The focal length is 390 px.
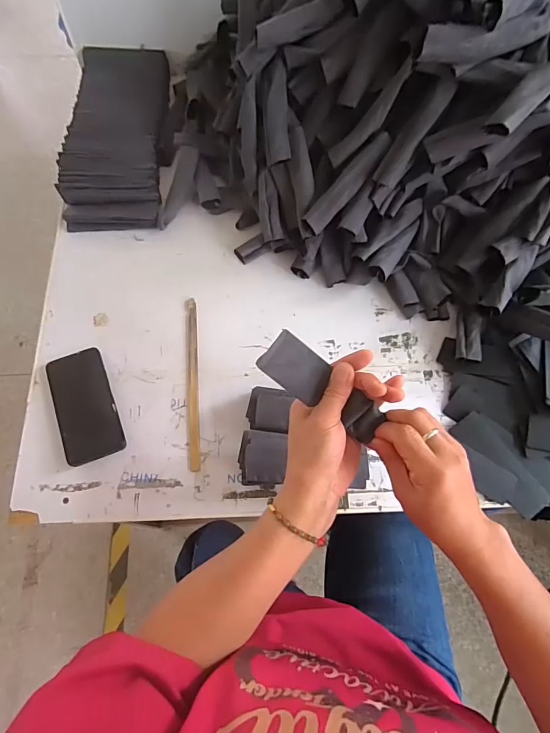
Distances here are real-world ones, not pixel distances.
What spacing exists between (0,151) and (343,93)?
197.2cm

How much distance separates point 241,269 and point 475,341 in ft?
1.226

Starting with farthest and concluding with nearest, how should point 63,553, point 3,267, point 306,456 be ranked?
point 3,267 → point 63,553 → point 306,456

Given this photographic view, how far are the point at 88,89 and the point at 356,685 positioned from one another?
997 mm

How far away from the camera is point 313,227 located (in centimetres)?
59.9

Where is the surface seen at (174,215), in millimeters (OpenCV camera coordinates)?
(-171, -252, 692)

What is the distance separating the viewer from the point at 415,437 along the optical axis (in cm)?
32.8

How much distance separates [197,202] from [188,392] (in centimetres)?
34.0

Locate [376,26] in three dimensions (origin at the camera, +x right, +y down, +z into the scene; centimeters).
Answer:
(12.6, -42.1, 53.7)

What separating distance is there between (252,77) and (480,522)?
628 millimetres

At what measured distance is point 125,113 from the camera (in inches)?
29.76

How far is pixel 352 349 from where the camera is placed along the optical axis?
613 mm

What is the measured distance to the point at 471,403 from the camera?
1.870 feet

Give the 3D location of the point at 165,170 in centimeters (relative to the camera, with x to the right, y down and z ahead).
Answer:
(-20.3, -35.7, 75.7)

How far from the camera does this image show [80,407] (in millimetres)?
538

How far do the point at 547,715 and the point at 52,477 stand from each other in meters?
0.580

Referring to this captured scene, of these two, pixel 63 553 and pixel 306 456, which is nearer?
pixel 306 456

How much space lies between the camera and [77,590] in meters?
1.122

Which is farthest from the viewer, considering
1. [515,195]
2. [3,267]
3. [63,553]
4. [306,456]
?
[3,267]

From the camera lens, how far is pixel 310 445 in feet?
1.118

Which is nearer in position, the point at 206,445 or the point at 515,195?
the point at 206,445

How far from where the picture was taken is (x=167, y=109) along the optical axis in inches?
31.26

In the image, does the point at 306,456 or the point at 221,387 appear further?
the point at 221,387
